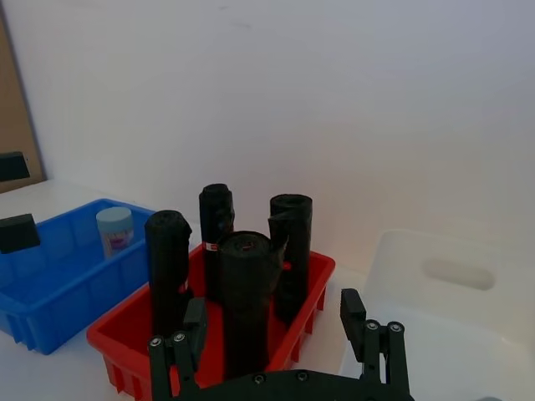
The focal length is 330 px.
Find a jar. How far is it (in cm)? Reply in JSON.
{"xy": [114, 229], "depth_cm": 48.1}
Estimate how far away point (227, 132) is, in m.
0.553
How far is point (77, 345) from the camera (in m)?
0.374
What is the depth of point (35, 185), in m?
0.798
